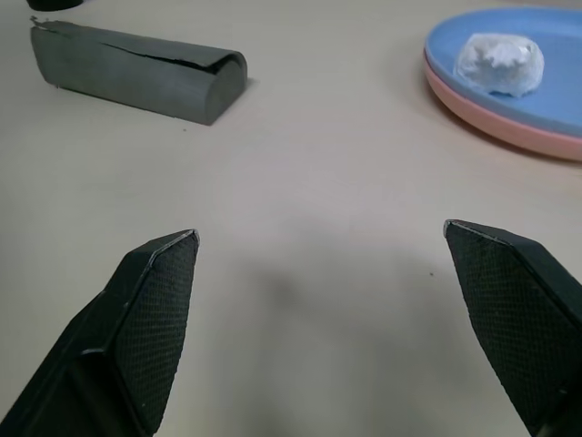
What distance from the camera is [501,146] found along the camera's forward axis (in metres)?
0.234

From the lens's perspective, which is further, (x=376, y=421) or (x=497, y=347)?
(x=376, y=421)

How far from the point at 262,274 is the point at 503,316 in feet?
0.339

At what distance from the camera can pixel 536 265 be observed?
6.8 centimetres

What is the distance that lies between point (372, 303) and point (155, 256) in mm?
99

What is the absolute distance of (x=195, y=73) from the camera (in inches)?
9.70

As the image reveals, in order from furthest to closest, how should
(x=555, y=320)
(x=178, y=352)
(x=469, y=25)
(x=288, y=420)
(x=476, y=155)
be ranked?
(x=469, y=25) → (x=476, y=155) → (x=288, y=420) → (x=178, y=352) → (x=555, y=320)

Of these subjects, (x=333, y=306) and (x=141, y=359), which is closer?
(x=141, y=359)

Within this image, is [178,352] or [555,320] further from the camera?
[178,352]

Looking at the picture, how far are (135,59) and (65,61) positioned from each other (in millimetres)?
63

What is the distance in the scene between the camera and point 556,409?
61 millimetres

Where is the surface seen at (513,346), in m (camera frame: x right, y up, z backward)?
(0.045, -0.026, -0.071)

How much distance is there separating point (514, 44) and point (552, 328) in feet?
0.807

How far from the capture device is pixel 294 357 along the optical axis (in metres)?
0.133

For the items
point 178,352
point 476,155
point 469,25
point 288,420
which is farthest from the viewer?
point 469,25

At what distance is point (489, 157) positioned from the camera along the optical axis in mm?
226

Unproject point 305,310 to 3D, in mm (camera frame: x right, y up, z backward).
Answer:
(7, -39, -150)

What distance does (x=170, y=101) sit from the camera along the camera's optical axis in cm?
25.5

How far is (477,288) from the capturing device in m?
0.085

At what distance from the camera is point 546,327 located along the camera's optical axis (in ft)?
0.204

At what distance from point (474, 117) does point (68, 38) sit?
294mm

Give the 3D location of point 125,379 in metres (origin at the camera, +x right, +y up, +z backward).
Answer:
(-0.027, -0.027, -0.060)
